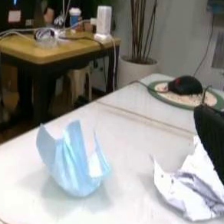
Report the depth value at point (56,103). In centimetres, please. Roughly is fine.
251 centimetres
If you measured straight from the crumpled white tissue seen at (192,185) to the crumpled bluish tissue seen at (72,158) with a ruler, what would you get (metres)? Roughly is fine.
0.18 metres
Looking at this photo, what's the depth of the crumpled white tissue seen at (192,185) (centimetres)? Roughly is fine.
39 centimetres
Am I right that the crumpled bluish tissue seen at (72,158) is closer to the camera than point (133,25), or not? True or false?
true
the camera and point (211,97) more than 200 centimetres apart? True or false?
false
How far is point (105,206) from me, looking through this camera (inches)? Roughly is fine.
14 inches
